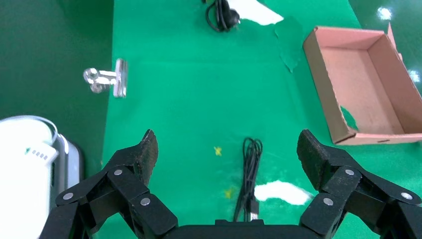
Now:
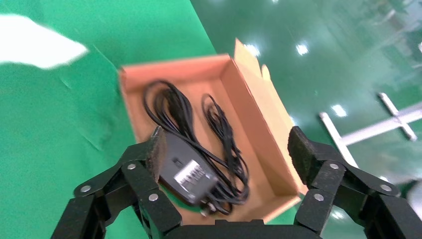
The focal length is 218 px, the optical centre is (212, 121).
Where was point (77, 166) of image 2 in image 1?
[280, 77]
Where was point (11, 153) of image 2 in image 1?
[250, 62]
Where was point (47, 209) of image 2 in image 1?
[267, 94]
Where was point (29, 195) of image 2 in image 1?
[259, 85]
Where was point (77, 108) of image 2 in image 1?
[279, 48]
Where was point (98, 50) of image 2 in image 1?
[289, 18]
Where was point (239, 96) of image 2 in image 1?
[386, 61]
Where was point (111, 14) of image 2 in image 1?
out of view
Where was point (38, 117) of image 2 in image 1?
[261, 48]
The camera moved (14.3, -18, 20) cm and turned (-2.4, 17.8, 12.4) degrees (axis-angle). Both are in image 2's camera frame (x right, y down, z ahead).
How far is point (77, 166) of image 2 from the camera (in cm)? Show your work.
In image 1: (280, 77)
Lens distortion: small
With the camera's turn undone = (280, 77) rotated by (2.4, -17.8, -12.4) degrees = (199, 63)
Shift in x = 199 − 77 = 122 px
Pixels from centre = 199 − 212 = -13 px
Depth = (focal length × move right − pixels from centre × move ahead) / shift = (218 × 14.3 − (-13) × 20) / 122 = (3117.4 − (-260)) / 122 = 3377.4 / 122 = 27.7 cm
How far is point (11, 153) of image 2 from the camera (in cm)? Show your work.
In image 1: (250, 62)
Lens distortion: small
With the camera's turn undone = (250, 62) rotated by (2.4, -17.8, -12.4) degrees = (167, 52)
Shift in x = 167 − 11 = 156 px
Pixels from centre = 167 − 212 = -45 px
Depth = (focal length × move right − pixels from centre × move ahead) / shift = (218 × 14.3 − (-45) × 20) / 156 = (3117.4 − (-900)) / 156 = 4017.4 / 156 = 25.8 cm
